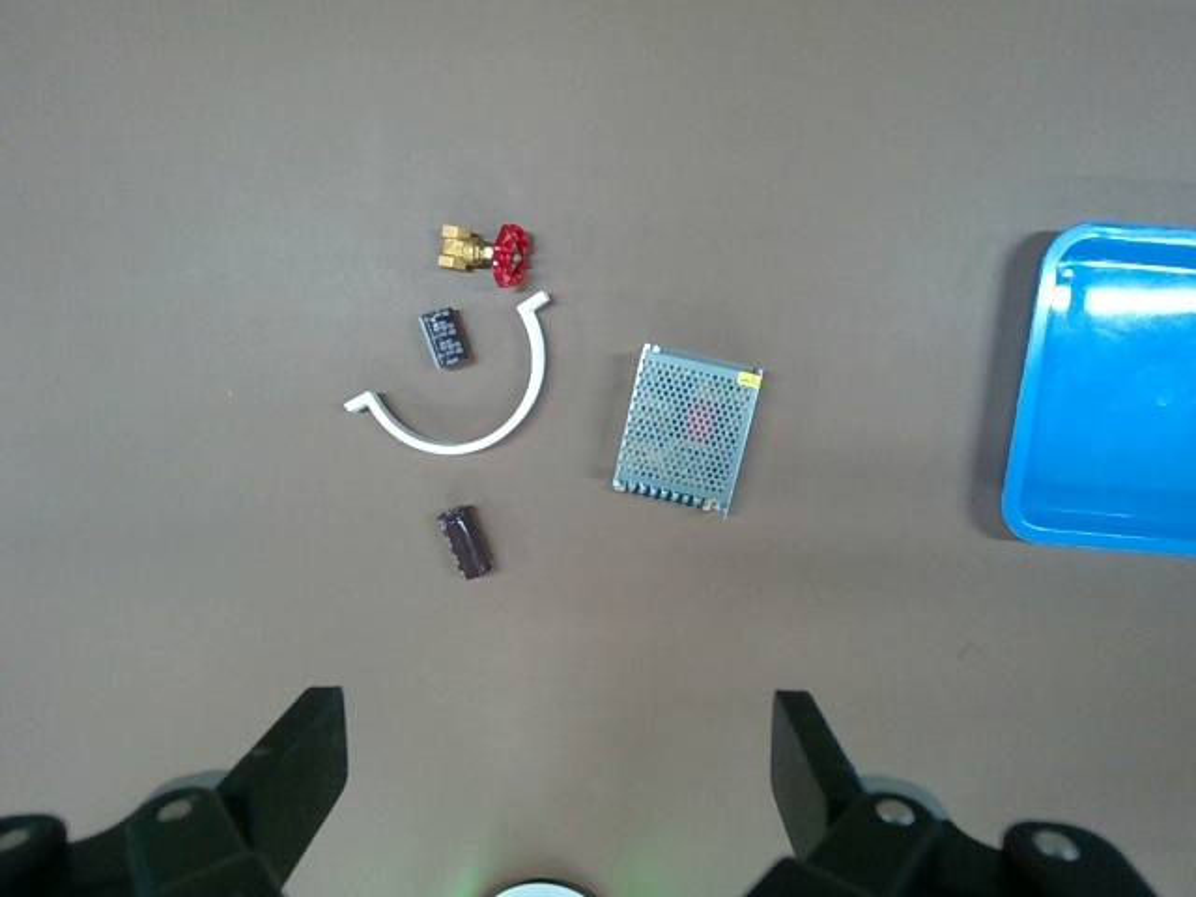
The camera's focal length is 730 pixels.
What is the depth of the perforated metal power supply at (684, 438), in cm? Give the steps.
Real size ~ 12.2 cm
Edge pixels: (670, 499), (703, 357)
Apparent size = sqrt((703 - 670)**2 + (499 - 357)**2) = 146 px
Distance = focal length * real size / apparent size = 730 * 12.2 / 146 = 61.0 cm
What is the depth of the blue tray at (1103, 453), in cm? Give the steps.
Real size ~ 26.3 cm
Edge pixels: (1098, 225), (1098, 546)
Apparent size = 546 - 225 = 321 px
Distance = focal length * real size / apparent size = 730 * 26.3 / 321 = 59.8 cm
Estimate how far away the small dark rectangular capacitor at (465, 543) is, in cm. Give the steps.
Real size ~ 6.3 cm
Edge pixels: (454, 509), (477, 577)
Apparent size = sqrt((477 - 454)**2 + (577 - 509)**2) = 72 px
Distance = focal length * real size / apparent size = 730 * 6.3 / 72 = 63.9 cm
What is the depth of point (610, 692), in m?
0.675
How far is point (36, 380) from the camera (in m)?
0.650
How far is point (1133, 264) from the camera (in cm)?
59.8
